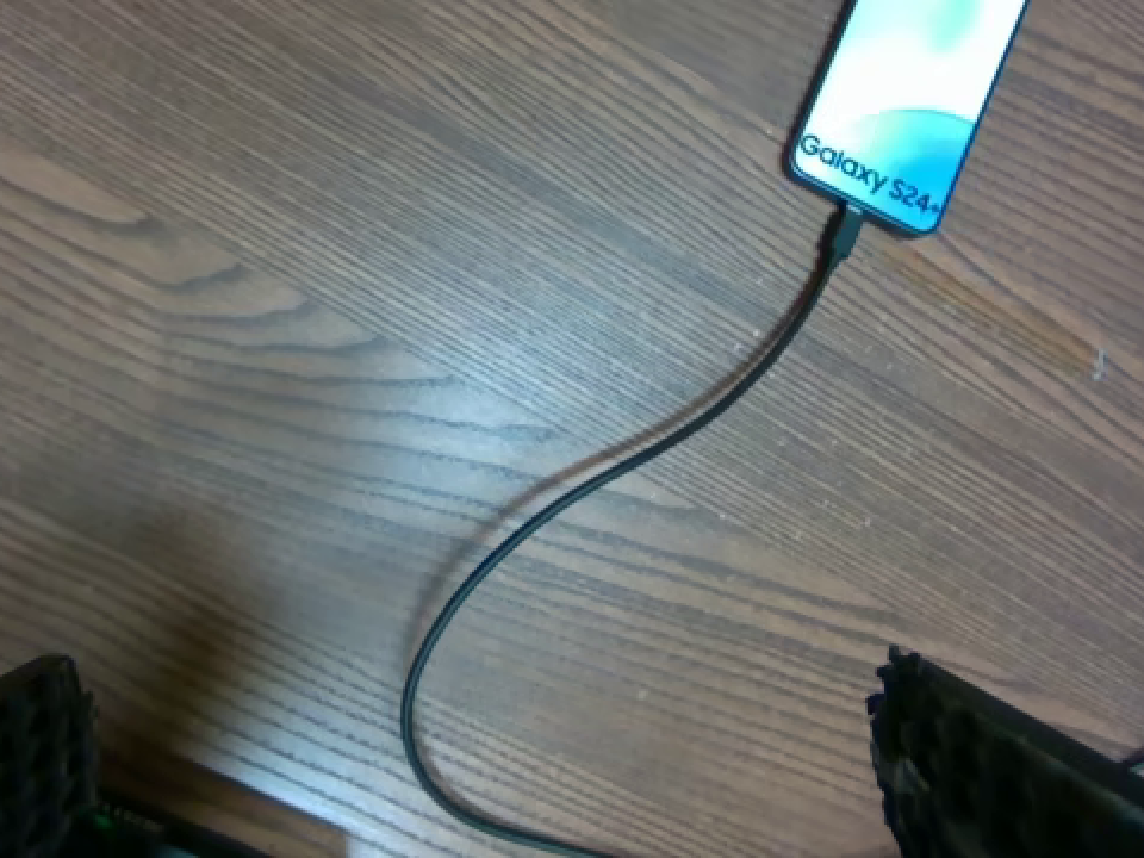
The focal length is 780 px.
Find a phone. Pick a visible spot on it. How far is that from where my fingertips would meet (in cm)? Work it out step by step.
Where the fingertips would meet: at (453, 704), depth ≈ 9.5 cm
Phone: at (923, 48), depth ≈ 33.5 cm
Forward = object depth − fingertip depth = 33.5 − 9.5 = 24.0 cm
Right of the fingertips ≈ 20.3 cm
Down from the fingertips ≈ -20.0 cm
Straight-line distance = √(forward² + right² + down²) = √(24.0² + 20.3² + (-20.0)²) = 37.3 cm
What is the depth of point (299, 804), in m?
0.311
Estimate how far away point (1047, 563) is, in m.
0.354
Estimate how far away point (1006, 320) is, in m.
0.350
